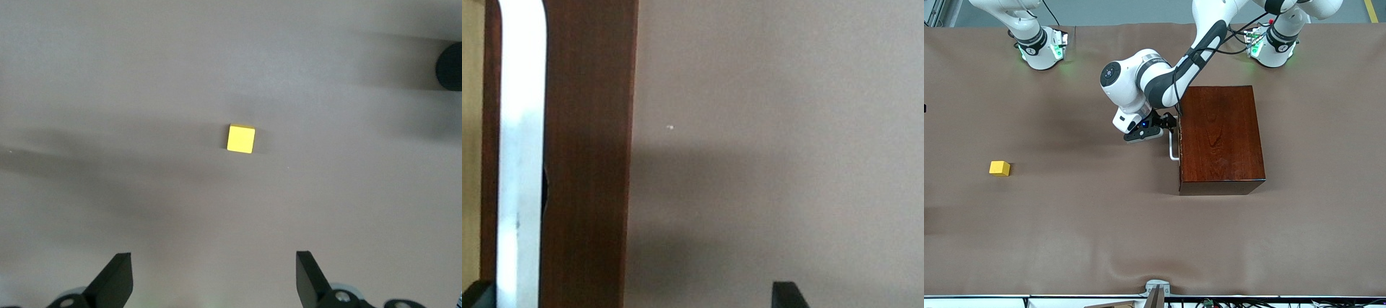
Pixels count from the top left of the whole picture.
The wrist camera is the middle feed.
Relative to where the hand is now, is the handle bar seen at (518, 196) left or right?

left

